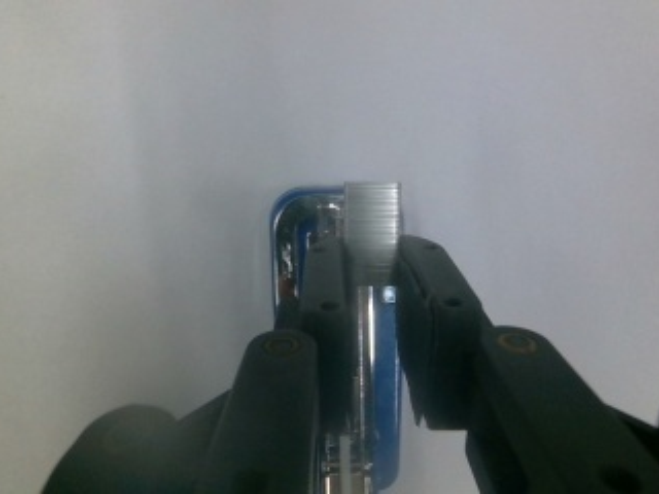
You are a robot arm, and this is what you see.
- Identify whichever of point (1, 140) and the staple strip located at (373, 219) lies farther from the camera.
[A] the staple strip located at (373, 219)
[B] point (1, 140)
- B
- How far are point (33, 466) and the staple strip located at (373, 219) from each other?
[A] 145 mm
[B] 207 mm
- B
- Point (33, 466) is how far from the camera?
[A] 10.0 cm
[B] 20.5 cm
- B
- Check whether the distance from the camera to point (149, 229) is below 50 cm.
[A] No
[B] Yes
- B
